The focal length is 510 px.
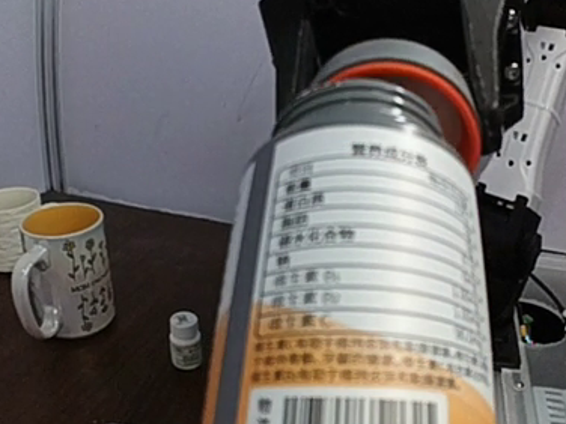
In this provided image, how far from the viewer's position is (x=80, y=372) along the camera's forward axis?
1.453ft

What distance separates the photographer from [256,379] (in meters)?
0.068

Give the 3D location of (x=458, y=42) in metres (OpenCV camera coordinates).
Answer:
(0.068, -0.067, 0.184)

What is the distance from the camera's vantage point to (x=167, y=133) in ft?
2.750

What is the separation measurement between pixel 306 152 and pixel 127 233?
0.682 meters

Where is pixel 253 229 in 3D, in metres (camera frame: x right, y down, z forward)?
(-0.005, 0.003, 0.086)

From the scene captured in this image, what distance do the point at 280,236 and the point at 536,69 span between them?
0.478 metres

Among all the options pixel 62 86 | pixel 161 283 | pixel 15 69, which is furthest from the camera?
pixel 62 86

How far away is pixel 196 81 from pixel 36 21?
34.5 cm

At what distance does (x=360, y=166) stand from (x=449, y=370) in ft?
0.117

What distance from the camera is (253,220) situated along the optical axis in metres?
0.088

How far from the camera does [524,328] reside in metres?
0.520

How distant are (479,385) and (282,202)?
0.043 meters

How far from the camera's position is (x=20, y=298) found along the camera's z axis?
0.411 metres

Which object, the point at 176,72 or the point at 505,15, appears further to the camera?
the point at 176,72

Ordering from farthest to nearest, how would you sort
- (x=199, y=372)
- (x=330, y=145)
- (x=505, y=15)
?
(x=199, y=372) > (x=505, y=15) > (x=330, y=145)

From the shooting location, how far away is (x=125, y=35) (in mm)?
802

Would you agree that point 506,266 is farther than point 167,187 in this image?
No

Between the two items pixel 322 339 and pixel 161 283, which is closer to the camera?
pixel 322 339

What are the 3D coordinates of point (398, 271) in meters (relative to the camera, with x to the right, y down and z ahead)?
(0.017, 0.009, 0.072)

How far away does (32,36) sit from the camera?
0.814m

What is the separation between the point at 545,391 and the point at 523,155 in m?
0.236

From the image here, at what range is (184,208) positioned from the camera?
0.878m
